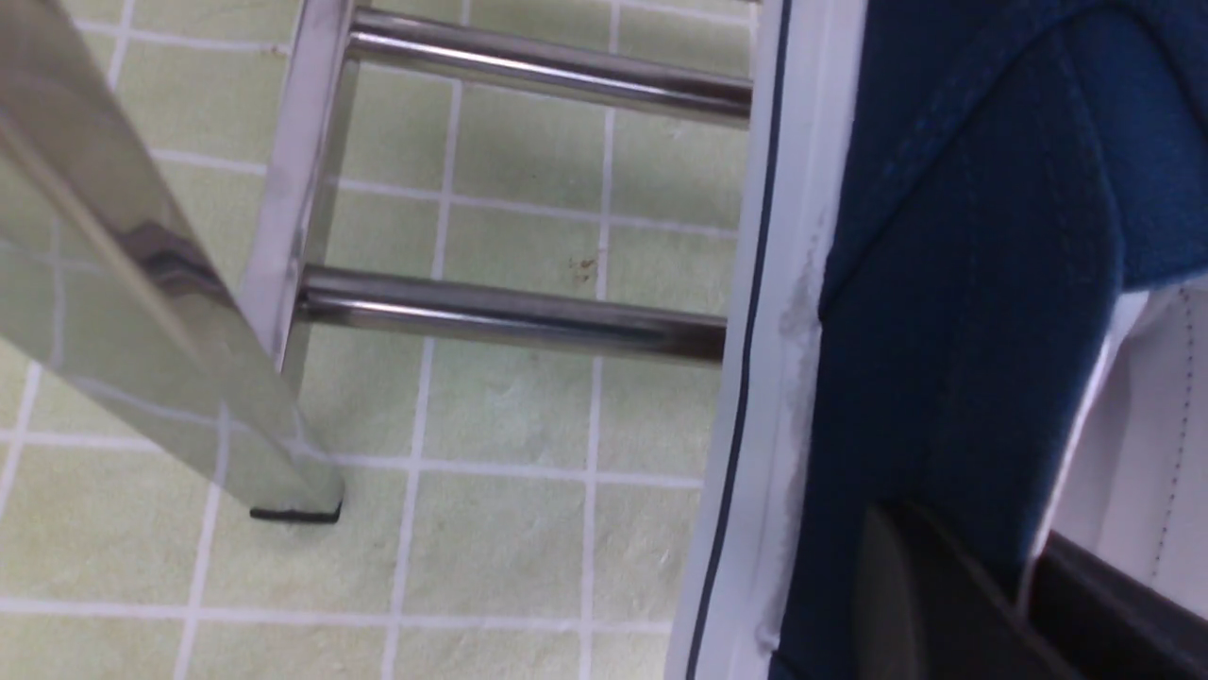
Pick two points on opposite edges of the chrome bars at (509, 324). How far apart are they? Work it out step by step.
Actual size ≈ 1.1 cm
Edges: (507, 343), (513, 290)
Size in the image = √((513 − 507)² + (343 − 290)²) = 53 px
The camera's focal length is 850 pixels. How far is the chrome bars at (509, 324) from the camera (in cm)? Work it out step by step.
Depth = focal length × actual size ÷ size in the image = 850 × 1.1 ÷ 53 = 17.6 cm
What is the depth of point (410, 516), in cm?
22.4
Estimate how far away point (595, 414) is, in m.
0.24
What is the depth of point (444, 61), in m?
0.19
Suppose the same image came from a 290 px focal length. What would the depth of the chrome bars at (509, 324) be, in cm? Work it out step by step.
Depth = focal length × actual size ÷ size in the image = 290 × 1.1 ÷ 53 = 6.0 cm
